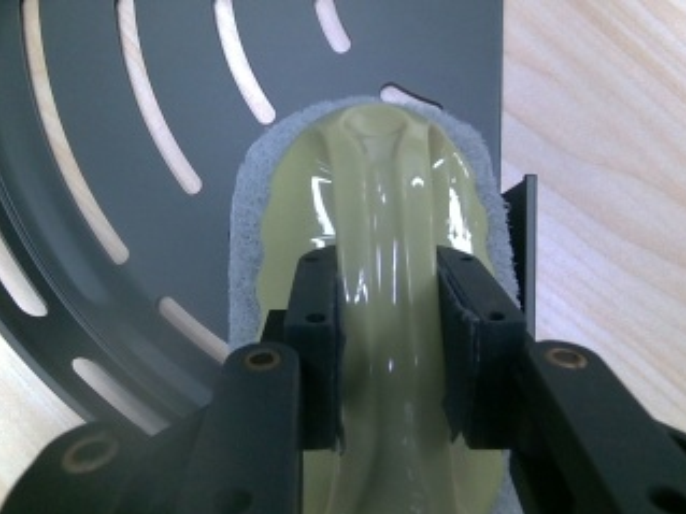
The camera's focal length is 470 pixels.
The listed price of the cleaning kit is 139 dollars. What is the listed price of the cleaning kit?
The listed price is 139 dollars.

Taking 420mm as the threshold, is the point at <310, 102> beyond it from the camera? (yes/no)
No.

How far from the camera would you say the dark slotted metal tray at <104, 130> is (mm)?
188

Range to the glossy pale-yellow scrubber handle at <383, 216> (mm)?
94

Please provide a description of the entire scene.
A dark two-jawed gripper grasps the glossy yellow-green handle of a scrubber, whose greyish-blue pad is visible around its edge. Beneath it lies a dark object with curved slots, resting on a pale wood-grain surface.

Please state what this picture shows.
The picture shows a dark gripper holding the glossy yellow-green handle of a scrubber with a greyish-blue pad, above a dark slotted object on a light wood-grain surface.

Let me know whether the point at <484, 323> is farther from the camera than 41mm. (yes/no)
Yes.

